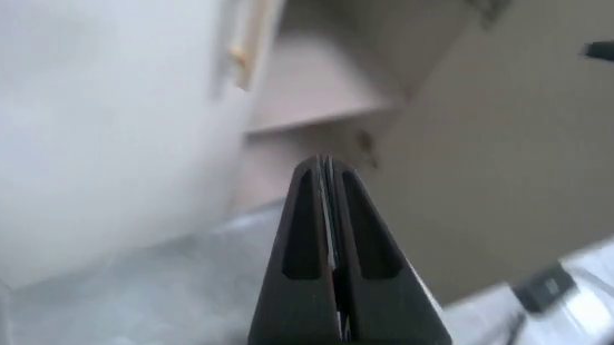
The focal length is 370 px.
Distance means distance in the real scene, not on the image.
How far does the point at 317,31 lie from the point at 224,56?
0.45m

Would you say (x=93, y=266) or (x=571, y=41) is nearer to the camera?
(x=571, y=41)

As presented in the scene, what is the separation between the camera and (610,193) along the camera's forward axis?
56.1cm

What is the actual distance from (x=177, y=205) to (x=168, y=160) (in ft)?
0.47

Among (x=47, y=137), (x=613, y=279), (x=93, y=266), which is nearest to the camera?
(x=47, y=137)

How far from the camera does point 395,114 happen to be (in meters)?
0.79

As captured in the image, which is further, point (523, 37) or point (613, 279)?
point (613, 279)

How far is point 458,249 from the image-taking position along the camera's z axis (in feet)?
2.65

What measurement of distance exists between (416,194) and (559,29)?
412 mm

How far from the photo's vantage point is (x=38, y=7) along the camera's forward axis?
263mm

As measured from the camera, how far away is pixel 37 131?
0.36m

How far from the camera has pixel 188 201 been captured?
654mm

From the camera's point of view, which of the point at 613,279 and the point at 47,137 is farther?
the point at 613,279

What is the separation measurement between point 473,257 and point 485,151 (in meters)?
0.25

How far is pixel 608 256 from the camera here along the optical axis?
4.375 ft

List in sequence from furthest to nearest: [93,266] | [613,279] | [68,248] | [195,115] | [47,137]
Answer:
1. [613,279]
2. [93,266]
3. [68,248]
4. [195,115]
5. [47,137]

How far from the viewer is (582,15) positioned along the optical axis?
1.649 ft

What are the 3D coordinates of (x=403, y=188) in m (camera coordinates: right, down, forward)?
(0.225, 0.037, 0.850)

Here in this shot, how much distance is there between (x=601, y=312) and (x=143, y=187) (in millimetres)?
1464

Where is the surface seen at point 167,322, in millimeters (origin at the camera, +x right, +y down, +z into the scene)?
(-299, 322, 758)

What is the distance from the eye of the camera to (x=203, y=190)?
0.65 m

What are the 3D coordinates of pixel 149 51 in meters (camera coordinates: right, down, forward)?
(-0.150, -0.116, 0.347)

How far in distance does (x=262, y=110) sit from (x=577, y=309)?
122.9 cm
